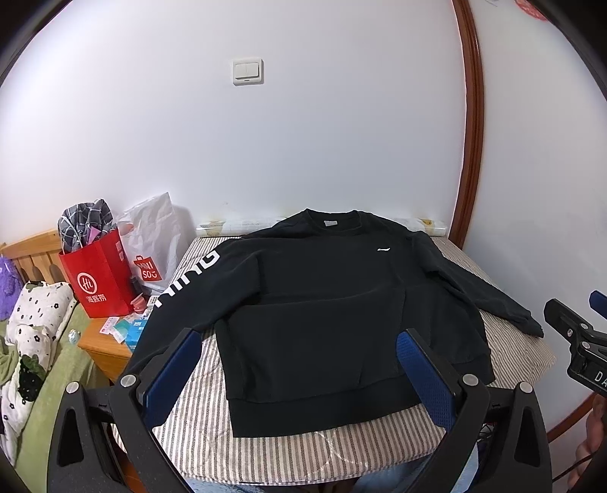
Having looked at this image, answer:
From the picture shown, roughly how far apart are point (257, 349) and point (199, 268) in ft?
0.91

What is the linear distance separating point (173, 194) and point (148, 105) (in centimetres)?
30.5

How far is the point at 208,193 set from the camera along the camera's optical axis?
0.64m

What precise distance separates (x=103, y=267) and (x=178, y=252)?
251 mm

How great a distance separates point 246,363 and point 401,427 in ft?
0.78

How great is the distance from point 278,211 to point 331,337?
438 millimetres

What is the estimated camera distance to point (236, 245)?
58.6cm

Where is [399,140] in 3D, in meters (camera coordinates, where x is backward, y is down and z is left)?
(-0.585, -0.364, -0.302)

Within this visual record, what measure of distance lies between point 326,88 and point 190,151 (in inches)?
16.47

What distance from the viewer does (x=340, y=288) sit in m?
0.46

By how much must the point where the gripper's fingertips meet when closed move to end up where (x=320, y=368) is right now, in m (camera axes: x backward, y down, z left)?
(-0.178, 0.115, -0.031)

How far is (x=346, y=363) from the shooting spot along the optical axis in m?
0.31

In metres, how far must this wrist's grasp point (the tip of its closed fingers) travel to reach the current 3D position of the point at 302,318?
0.27

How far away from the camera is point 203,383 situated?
29.3 centimetres

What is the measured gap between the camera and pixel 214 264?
0.53 m

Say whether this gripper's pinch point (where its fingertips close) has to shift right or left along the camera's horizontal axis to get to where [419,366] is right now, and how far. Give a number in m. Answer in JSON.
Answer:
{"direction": "right", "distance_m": 0.053}

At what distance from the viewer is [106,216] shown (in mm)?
545

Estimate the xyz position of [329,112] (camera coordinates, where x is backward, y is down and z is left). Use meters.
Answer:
(-0.538, -0.407, -0.084)

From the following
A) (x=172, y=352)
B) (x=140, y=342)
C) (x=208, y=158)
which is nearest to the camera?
(x=172, y=352)

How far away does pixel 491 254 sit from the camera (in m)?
0.60

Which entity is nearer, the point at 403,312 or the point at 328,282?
the point at 403,312

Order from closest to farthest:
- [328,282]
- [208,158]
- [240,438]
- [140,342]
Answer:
[240,438] → [140,342] → [328,282] → [208,158]

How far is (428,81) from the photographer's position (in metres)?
0.47

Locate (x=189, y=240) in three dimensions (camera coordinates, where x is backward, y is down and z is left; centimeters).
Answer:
(-70.3, -7.1, 35.4)

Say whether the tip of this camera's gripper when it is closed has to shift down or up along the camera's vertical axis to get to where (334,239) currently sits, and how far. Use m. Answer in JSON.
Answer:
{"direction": "up", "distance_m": 0.098}

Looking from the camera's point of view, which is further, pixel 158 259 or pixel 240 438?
pixel 158 259

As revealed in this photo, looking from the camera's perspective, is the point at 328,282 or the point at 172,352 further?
the point at 328,282
